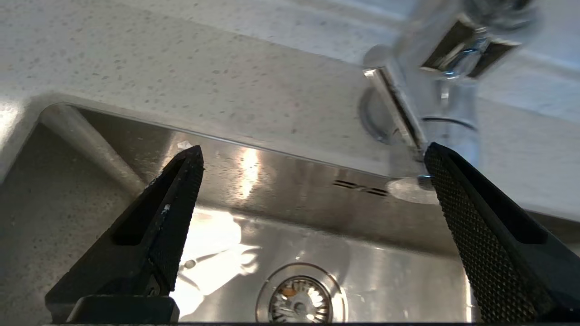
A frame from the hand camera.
Verify: the spot at 102,53 has smaller depth from the camera than the spot at 461,288. (yes/no)
Yes
What's the distance to the spot at 84,187 from the camera position (cm)? Just the number.
28.0
i need the depth for the spot at 543,272
Give it in cm. Just the number.
6.8
Work out which of the spot at 292,195 and the spot at 29,40 is closer to the camera.
spot at 29,40
Measure the straight-line distance from the spot at 292,195 to the spot at 60,310. Give it in cm. Just the number.
25.3
distance from camera to the spot at 60,310 (cm)? Just the number.
6.1
